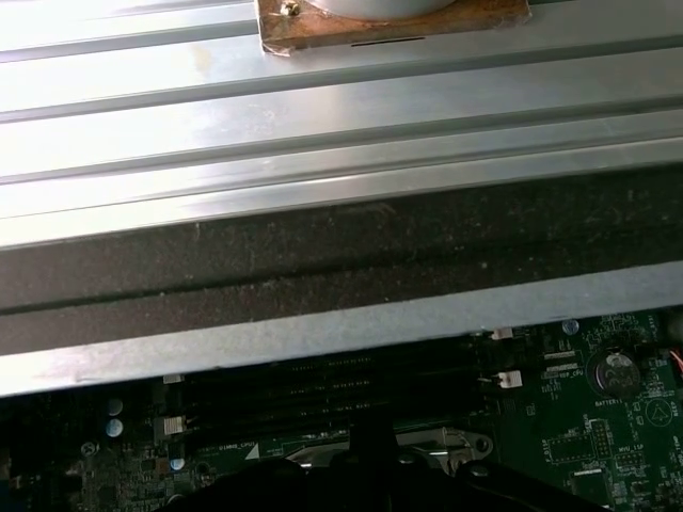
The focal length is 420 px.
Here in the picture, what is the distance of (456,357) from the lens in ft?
0.639

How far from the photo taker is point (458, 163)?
0.241 meters

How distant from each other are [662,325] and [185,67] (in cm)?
29.1

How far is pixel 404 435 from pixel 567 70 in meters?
0.228

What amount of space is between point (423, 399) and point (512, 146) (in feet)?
0.499

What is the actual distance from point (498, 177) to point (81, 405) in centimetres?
24.3

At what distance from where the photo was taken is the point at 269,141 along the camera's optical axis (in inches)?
9.58

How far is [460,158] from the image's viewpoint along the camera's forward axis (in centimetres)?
24.2

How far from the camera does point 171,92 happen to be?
247 millimetres

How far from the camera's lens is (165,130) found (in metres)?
0.244

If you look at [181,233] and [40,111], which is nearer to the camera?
[181,233]

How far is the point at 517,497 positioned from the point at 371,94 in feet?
0.726

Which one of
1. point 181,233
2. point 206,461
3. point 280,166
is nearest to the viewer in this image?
point 181,233

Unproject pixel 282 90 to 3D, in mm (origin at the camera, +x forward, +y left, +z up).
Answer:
(248, 34, 101)

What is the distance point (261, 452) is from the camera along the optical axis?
19.0cm

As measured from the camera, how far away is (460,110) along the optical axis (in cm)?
24.6

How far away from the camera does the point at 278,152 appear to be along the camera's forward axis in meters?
0.243

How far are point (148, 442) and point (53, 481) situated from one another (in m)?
0.045

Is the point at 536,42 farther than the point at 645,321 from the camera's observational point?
Yes

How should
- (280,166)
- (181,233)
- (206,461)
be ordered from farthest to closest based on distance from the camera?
(280,166) > (206,461) > (181,233)

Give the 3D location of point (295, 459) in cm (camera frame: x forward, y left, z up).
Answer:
(18.8, 2.0, -8.8)

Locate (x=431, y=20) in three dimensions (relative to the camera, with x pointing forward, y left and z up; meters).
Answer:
(0.248, -0.054, 0.143)

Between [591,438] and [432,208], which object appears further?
[591,438]
